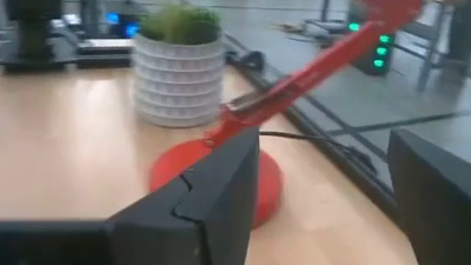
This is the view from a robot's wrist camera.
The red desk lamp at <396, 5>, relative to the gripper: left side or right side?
right
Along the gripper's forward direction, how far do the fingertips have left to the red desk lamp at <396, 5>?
0.293 m
